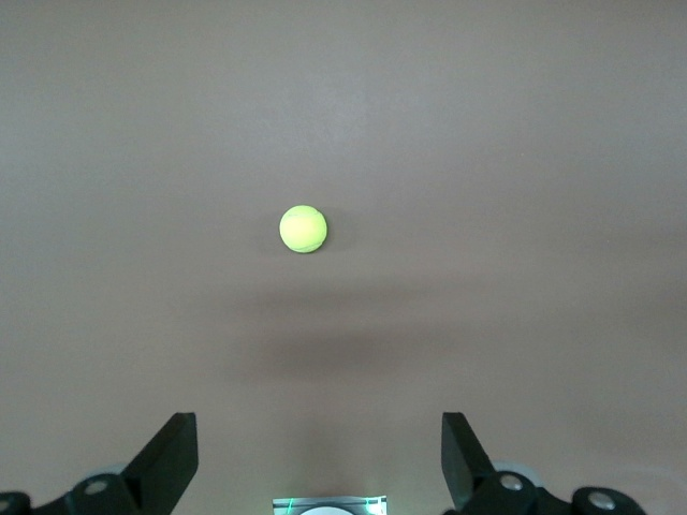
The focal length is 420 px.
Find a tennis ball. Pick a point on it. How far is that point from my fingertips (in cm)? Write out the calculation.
Where the fingertips would meet: at (320, 419), depth ≈ 16.4 cm
Tennis ball: at (303, 229), depth ≈ 57.3 cm
Ahead = object depth − fingertip depth = 57.3 − 16.4 = 40.9 cm
Right of the fingertips ≈ -5.0 cm
Down from the fingertips ≈ -10.8 cm
Straight-line distance = √(ahead² + right² + down²) = √(40.9² + (-5.0)² + (-10.8)²) = 42.6 cm
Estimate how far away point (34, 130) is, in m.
0.588
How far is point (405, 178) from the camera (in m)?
0.599
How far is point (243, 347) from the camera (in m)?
0.650
